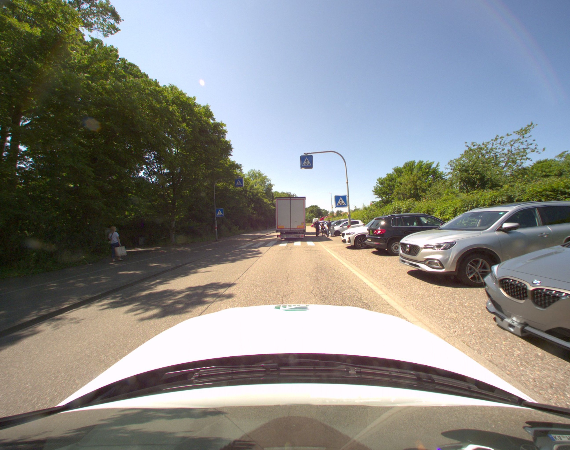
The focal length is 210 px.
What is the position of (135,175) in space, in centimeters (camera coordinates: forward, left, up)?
(1175, 847, 263)

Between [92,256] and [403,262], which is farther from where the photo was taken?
[92,256]

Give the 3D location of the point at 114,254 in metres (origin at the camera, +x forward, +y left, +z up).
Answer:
(9.82, 8.03, -1.40)

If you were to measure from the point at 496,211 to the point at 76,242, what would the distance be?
53.3 ft

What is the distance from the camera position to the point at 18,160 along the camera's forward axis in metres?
8.84

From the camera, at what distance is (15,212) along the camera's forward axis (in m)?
9.66

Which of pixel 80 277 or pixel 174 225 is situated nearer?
pixel 80 277

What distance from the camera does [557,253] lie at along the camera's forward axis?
2835mm

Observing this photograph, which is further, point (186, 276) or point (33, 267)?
point (33, 267)

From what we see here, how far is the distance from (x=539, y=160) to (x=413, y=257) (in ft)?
143

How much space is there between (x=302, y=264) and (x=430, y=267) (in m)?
4.06

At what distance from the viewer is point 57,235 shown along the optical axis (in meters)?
9.60

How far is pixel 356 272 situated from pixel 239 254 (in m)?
6.78

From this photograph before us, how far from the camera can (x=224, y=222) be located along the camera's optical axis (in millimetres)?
31113

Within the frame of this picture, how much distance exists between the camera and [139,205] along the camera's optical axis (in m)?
12.9

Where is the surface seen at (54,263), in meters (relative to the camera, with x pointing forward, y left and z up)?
(8.25, 9.06, -1.53)

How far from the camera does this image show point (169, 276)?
719 cm

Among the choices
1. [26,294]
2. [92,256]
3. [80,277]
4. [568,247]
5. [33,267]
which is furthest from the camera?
[92,256]

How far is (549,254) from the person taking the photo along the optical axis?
282 centimetres

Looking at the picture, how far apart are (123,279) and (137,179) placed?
25.4ft

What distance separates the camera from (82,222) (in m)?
10.9

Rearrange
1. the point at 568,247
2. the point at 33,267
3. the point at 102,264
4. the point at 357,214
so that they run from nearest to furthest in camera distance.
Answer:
the point at 568,247, the point at 33,267, the point at 102,264, the point at 357,214

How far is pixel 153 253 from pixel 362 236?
39.9ft
